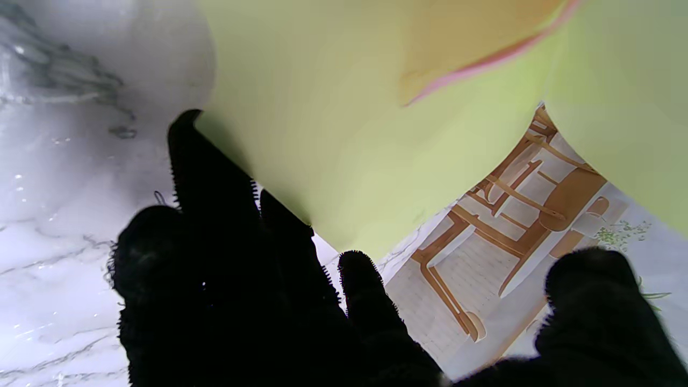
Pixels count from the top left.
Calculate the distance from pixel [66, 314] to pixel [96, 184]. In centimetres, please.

7.0 cm

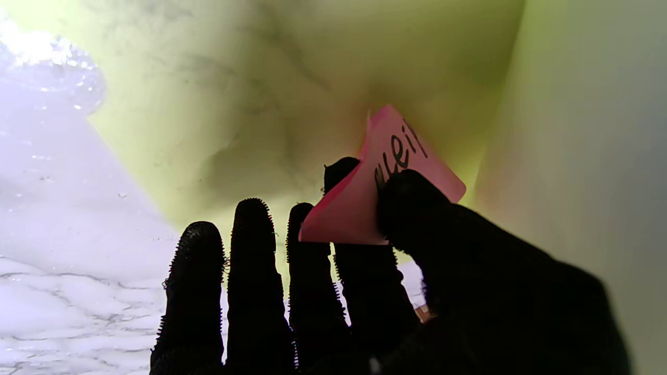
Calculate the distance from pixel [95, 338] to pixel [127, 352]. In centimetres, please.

3.8 cm

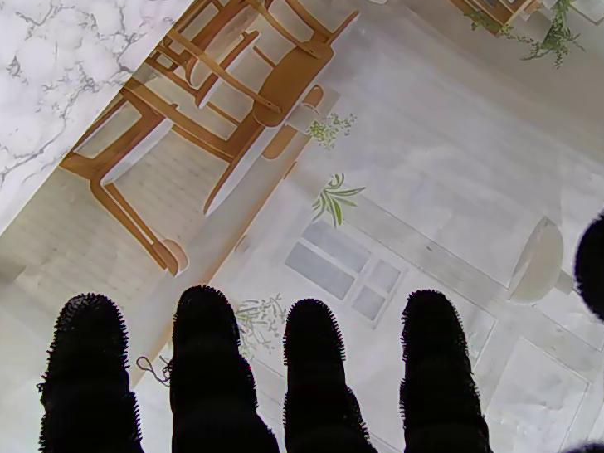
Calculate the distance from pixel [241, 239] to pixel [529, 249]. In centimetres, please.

42.3 cm

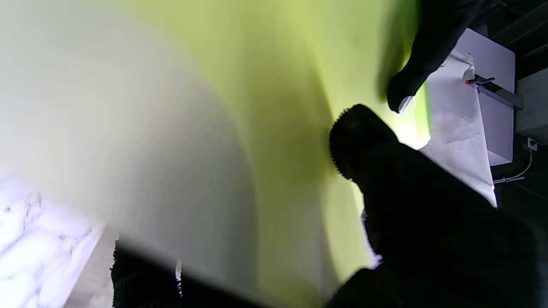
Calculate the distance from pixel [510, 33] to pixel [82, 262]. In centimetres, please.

370.4 cm

